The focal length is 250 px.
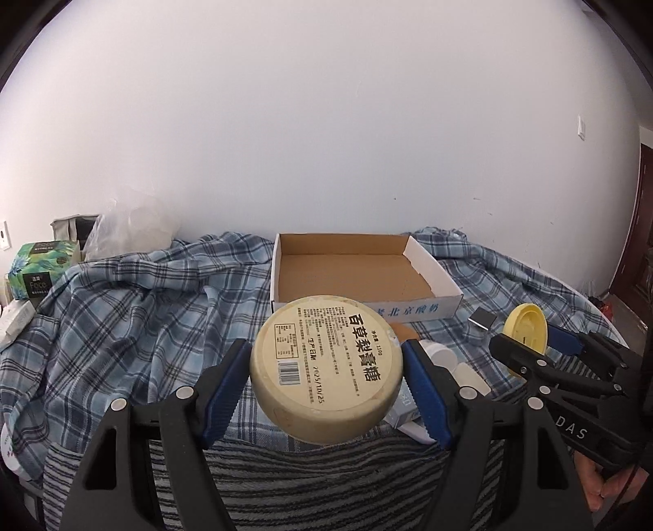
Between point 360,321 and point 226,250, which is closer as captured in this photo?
point 360,321

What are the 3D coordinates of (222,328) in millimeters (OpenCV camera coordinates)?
(-117, 60, 262)

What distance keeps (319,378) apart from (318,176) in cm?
43.1

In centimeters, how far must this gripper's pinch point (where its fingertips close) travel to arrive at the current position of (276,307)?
13.1

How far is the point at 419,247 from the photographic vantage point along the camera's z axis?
0.403 meters

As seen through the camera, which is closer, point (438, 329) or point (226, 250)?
point (438, 329)

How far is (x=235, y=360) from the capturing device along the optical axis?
91mm

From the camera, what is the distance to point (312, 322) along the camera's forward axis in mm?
110

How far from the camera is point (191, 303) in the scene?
304mm

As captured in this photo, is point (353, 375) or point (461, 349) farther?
point (461, 349)

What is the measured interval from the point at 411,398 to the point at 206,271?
0.304 m

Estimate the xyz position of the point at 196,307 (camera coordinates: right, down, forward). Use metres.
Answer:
(-0.169, 0.042, 0.297)

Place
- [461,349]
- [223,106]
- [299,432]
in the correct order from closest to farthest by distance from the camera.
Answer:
1. [299,432]
2. [461,349]
3. [223,106]

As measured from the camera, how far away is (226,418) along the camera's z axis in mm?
74

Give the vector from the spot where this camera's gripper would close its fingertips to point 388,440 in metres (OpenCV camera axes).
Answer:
(0.047, 0.089, 0.023)

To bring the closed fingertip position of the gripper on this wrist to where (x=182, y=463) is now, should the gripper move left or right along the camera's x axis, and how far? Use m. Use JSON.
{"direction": "left", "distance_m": 0.035}

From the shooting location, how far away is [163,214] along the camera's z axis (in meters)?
0.372

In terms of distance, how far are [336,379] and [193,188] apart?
45.2 cm

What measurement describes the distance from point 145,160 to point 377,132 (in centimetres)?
46.4

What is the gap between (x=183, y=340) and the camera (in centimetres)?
23.9

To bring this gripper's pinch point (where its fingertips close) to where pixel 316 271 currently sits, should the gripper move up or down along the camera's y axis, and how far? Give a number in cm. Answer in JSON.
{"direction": "up", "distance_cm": 4.0}

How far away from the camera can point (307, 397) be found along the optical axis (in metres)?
0.083

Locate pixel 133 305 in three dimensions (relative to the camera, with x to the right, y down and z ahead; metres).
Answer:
(-0.229, 0.036, 0.233)

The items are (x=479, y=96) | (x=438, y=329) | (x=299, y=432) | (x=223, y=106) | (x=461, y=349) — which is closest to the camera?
(x=299, y=432)

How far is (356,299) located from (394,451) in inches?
7.87

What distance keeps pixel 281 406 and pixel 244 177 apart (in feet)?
1.417

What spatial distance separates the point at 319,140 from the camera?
42.5cm
